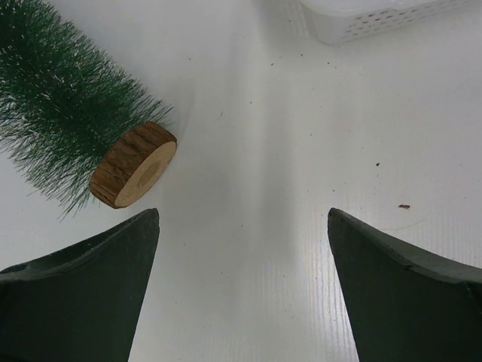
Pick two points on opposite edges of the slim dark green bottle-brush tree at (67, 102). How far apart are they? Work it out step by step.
Physical size ≈ 16.0 cm
Endpoints: (15, 163), (108, 56)
Apparent size = √((108 − 15)² + (163 − 56)²) = 142 px
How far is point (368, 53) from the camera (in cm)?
29.5
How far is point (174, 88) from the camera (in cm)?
31.7
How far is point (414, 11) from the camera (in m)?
0.265
